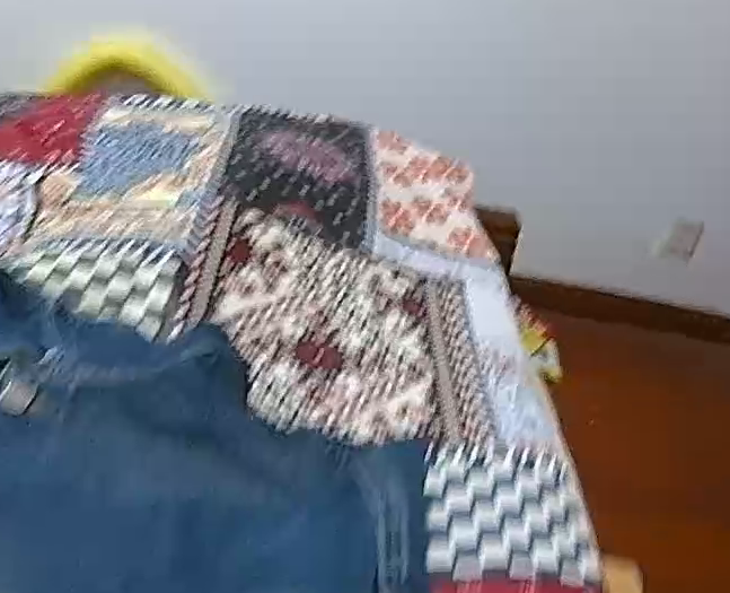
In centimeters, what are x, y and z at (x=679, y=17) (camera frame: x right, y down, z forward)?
(64.5, -60.5, 125.8)

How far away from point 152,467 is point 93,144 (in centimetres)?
42.0

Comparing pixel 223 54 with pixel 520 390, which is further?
pixel 223 54

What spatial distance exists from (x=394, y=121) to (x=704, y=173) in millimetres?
706

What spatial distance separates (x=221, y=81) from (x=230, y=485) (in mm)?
1175

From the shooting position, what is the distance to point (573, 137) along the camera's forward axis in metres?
1.42

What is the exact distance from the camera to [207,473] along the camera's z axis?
0.34 meters

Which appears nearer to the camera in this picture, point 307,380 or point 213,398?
point 213,398

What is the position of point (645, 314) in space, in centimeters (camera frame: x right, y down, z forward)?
(69.1, 1.6, 162.7)

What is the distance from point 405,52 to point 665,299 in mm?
860

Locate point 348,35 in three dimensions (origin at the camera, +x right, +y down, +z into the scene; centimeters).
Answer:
(-2.2, -51.9, 131.3)

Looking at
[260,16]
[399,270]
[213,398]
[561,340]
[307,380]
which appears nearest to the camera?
[213,398]

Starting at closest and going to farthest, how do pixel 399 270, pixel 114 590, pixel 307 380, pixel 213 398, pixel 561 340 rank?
pixel 114 590, pixel 213 398, pixel 307 380, pixel 399 270, pixel 561 340

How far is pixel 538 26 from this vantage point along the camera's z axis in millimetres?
1293

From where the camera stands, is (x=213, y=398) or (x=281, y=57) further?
(x=281, y=57)

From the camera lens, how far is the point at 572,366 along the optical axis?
56.82 inches

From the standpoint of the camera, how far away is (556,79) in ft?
4.45

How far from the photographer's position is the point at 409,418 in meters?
0.46

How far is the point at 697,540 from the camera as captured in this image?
1075 mm

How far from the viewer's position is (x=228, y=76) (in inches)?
53.16

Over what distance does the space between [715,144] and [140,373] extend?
1.44 meters

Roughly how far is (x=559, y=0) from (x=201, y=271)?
1.08 metres

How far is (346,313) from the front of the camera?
54.0 cm
